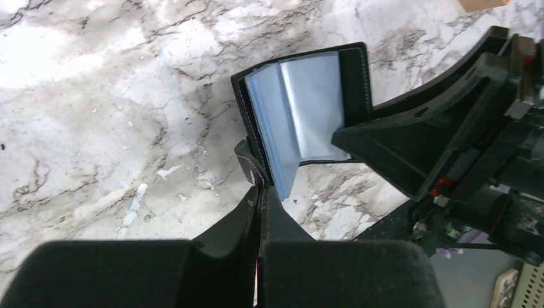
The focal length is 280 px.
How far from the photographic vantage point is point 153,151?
0.687 ft

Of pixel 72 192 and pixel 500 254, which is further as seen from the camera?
pixel 500 254

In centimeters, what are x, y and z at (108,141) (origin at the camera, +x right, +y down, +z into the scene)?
(-11.7, -1.1, 19.3)

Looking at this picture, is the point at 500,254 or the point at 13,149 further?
the point at 500,254

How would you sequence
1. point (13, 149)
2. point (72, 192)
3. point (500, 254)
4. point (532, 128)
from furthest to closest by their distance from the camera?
point (500, 254), point (72, 192), point (13, 149), point (532, 128)

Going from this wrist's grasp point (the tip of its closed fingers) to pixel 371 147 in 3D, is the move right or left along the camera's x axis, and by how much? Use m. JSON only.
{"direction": "right", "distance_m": 0.080}

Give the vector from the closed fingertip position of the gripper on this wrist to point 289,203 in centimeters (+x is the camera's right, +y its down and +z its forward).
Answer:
(2.3, 2.9, 13.5)

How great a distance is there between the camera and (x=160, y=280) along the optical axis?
3.1 centimetres

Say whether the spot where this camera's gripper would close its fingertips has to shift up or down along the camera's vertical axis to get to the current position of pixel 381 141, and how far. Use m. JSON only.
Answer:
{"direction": "up", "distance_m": 0.030}

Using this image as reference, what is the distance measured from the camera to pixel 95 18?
0.174 m

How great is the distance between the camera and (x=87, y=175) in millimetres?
192

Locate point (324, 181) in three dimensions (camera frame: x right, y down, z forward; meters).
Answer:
(0.053, 0.025, 0.299)

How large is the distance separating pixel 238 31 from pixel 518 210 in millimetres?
376

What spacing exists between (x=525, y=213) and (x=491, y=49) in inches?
10.46

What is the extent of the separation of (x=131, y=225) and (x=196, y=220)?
1.99 inches

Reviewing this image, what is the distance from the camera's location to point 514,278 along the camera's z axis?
630 millimetres

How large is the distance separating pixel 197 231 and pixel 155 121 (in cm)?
10.0

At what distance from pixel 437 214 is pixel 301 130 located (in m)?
0.298

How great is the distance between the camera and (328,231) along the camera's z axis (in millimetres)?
320

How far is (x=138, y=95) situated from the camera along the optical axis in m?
0.196

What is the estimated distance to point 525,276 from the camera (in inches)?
24.70

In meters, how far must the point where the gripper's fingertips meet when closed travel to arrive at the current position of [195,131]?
0.099

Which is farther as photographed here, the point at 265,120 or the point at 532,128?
the point at 265,120

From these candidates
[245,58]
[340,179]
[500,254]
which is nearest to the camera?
[245,58]

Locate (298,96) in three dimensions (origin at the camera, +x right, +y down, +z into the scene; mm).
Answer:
(18, -46, 211)

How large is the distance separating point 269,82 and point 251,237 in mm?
133

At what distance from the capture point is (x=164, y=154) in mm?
213
